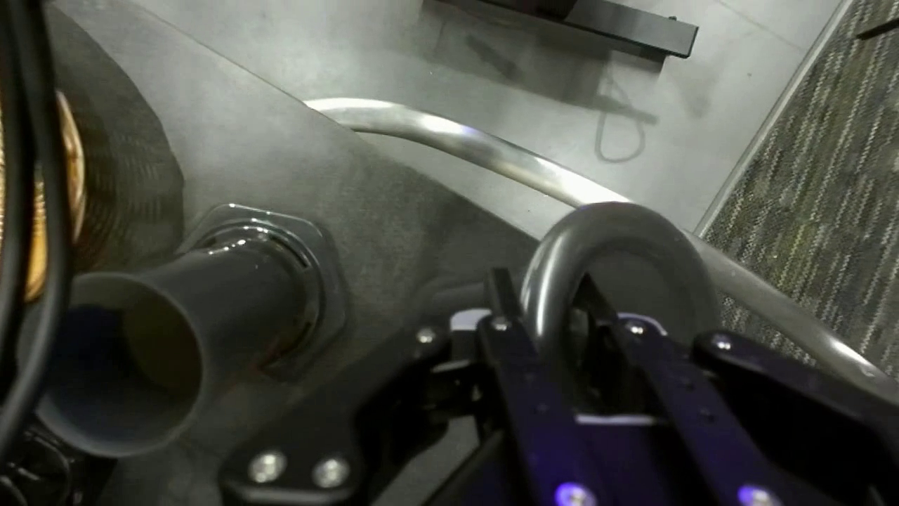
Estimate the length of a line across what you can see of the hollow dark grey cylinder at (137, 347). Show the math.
Physical size ~ 12.6 cm
Endpoints: (47, 425), (268, 236)
Size in pixels = sqrt((268 - 47)**2 + (425 - 236)**2) = 291 px
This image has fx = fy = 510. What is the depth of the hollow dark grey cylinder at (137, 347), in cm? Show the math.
Depth = focal length * physical size / size in pixels = 510 * 12.6 / 291 = 22.1 cm
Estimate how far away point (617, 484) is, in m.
0.081
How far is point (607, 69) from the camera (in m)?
1.100
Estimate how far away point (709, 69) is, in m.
1.128
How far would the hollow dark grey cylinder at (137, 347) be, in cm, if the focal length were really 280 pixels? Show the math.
Depth = focal length * physical size / size in pixels = 280 * 12.6 / 291 = 12.1 cm
